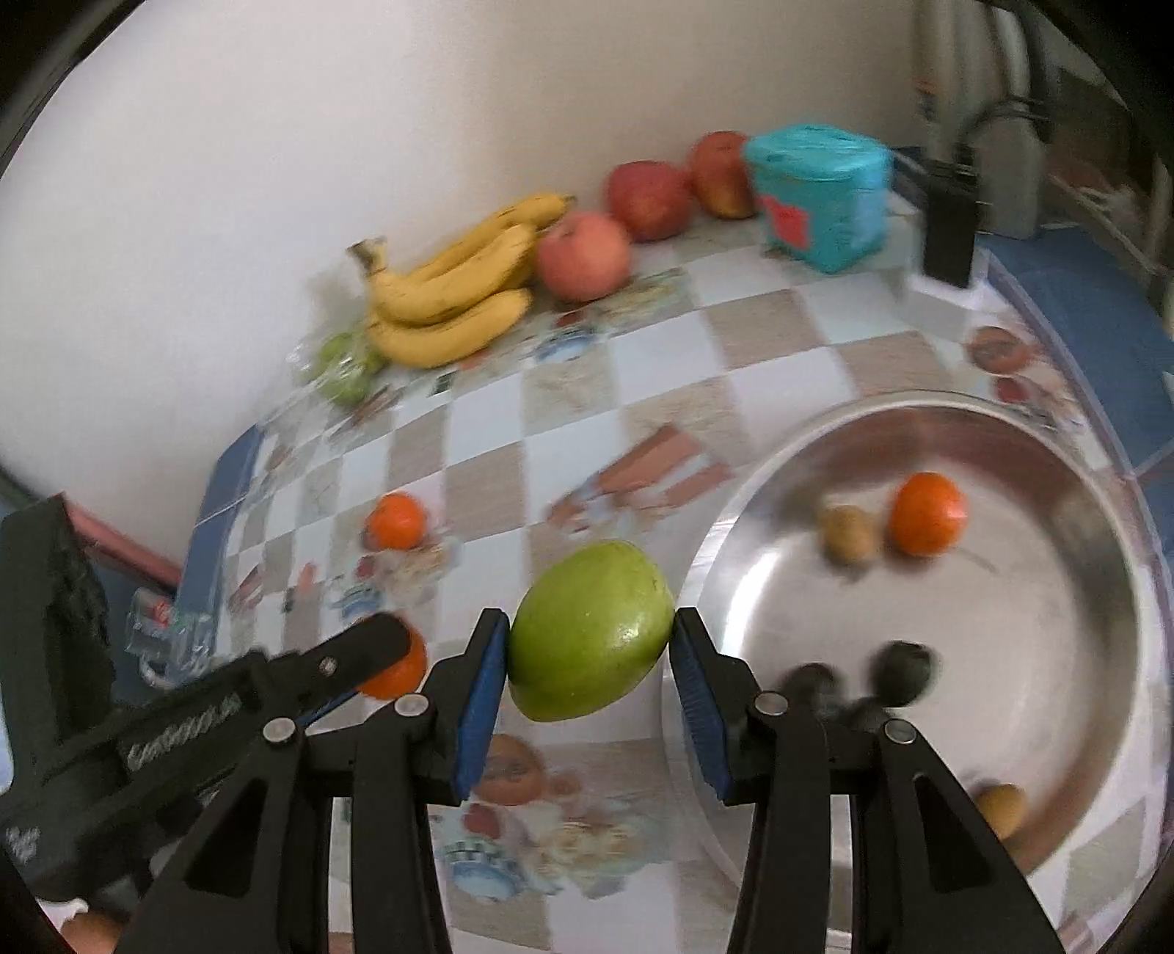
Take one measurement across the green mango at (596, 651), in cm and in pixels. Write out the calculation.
Actual size ≈ 4.0 cm
Endpoints: (546, 570), (624, 695)
Apparent size = √((624 - 546)² + (695 - 570)²) = 147 px
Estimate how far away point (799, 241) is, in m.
0.24
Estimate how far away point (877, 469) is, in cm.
17.9
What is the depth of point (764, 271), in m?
0.27
